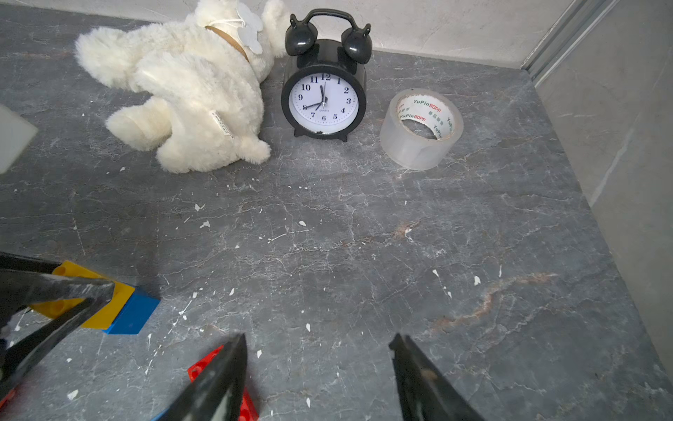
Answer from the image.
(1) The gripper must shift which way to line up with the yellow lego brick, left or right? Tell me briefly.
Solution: Measured against the claw, the yellow lego brick lies left.
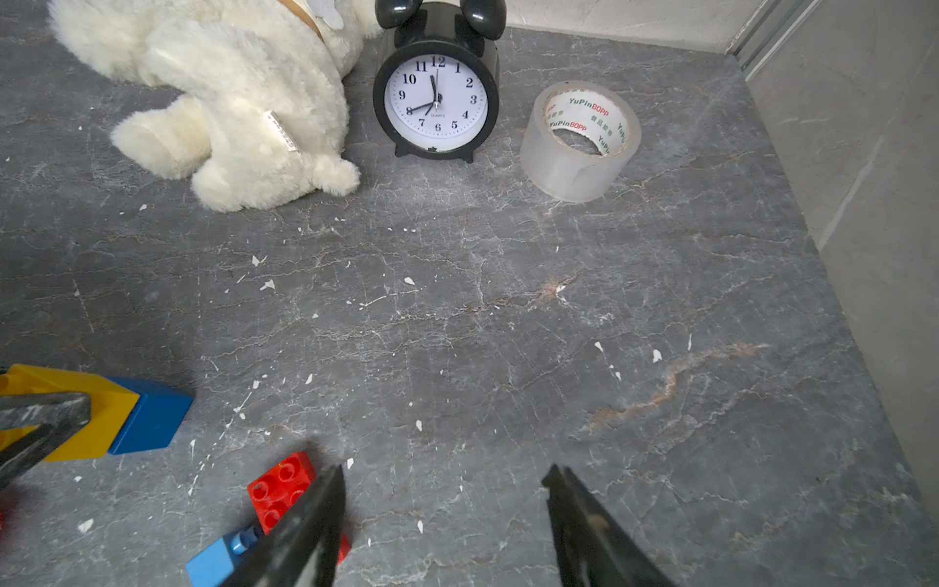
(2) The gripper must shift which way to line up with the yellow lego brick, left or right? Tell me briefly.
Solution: Measured against the claw, the yellow lego brick lies left.
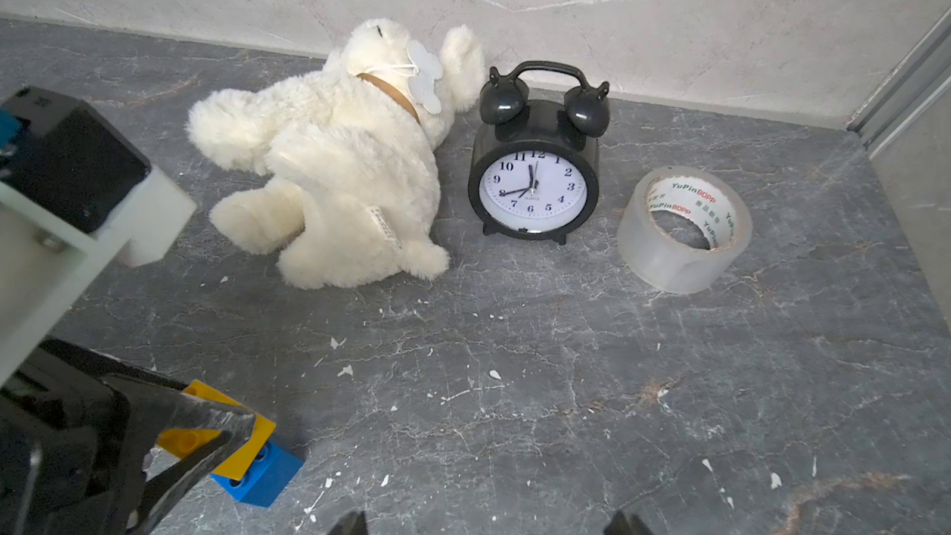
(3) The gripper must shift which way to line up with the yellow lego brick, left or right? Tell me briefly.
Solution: Measured against the claw, the yellow lego brick lies left.
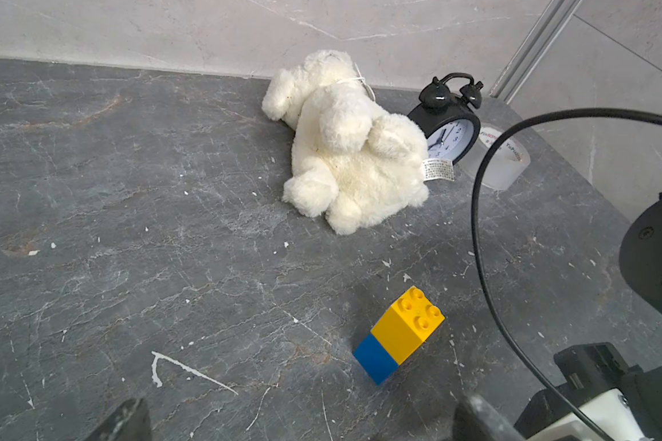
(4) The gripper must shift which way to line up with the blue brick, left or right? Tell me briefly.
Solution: Measured against the claw, the blue brick lies right.
